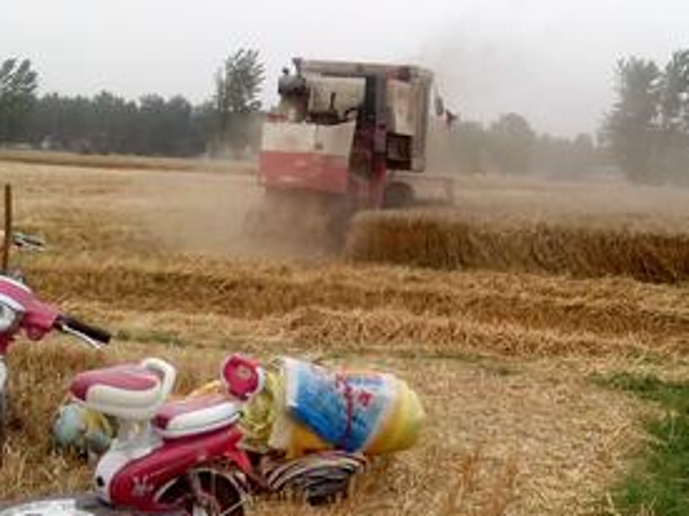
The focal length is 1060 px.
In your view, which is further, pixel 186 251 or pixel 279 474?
pixel 186 251

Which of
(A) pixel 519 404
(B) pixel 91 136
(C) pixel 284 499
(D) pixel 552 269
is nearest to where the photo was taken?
(C) pixel 284 499

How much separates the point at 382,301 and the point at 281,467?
707cm

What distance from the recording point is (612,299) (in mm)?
13213

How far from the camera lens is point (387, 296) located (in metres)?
13.0

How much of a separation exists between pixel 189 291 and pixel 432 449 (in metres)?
6.87

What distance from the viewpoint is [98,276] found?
1382 cm

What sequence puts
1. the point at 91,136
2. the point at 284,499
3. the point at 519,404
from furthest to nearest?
the point at 91,136, the point at 519,404, the point at 284,499

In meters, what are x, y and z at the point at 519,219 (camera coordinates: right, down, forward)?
(2.70, -0.60, 16.16)

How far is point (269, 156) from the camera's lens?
16807mm

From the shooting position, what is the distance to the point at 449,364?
988 cm

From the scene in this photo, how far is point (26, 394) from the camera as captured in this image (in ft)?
22.8

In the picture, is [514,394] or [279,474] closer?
[279,474]

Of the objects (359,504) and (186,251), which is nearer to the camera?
(359,504)

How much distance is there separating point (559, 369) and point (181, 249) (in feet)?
28.7

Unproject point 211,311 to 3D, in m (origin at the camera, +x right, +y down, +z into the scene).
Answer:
(-1.53, 0.63, 12.46)

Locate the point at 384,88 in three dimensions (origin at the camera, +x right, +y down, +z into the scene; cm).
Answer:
(66, -274, 1724)

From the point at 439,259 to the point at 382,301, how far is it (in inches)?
122

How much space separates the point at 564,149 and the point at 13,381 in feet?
137

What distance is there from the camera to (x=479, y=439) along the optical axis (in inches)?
283

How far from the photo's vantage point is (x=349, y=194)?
55.7 feet

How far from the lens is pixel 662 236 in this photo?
1515 cm

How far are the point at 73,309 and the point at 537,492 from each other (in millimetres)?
7383
